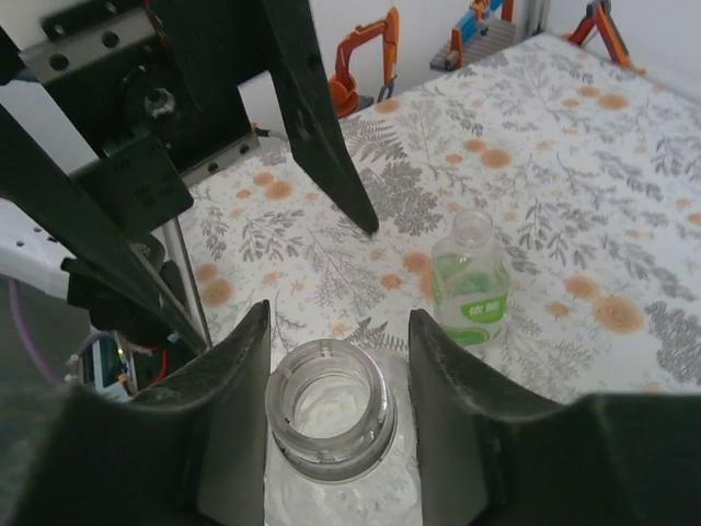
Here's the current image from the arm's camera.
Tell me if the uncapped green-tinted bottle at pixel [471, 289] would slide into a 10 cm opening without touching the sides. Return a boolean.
True
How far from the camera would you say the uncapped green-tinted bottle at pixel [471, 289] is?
The uncapped green-tinted bottle at pixel [471, 289] has a depth from the camera of 34.1 cm.
